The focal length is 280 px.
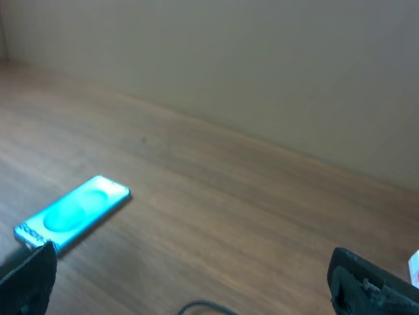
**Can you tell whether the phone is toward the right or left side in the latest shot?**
left

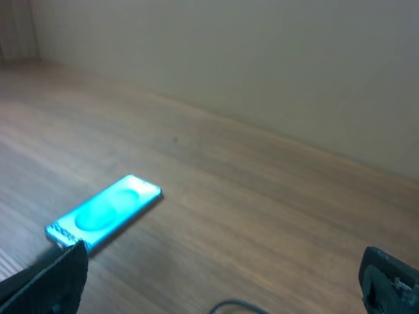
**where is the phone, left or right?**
left

